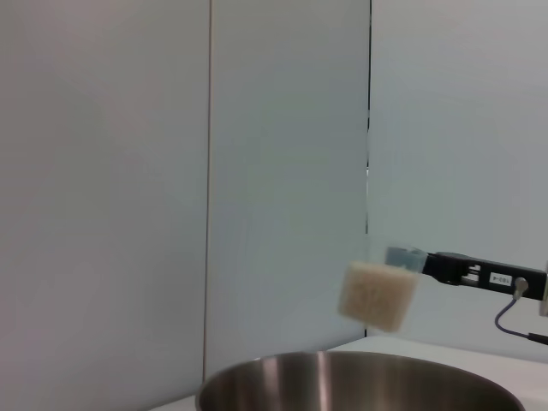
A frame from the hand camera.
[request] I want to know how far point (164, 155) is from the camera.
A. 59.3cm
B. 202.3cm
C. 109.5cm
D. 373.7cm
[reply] A.
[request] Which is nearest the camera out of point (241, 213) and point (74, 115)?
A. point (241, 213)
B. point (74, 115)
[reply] B.
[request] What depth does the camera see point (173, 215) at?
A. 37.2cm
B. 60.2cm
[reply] B.
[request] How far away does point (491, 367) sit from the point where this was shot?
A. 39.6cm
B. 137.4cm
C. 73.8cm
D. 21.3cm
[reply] C.
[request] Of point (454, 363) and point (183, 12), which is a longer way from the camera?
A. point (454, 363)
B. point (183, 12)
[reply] A.
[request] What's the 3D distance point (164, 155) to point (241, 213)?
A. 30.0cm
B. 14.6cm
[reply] B.
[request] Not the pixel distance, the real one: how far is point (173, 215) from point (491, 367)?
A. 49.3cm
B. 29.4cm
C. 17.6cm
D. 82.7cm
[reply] A.
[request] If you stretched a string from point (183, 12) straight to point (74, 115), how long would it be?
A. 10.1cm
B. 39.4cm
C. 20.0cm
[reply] C.
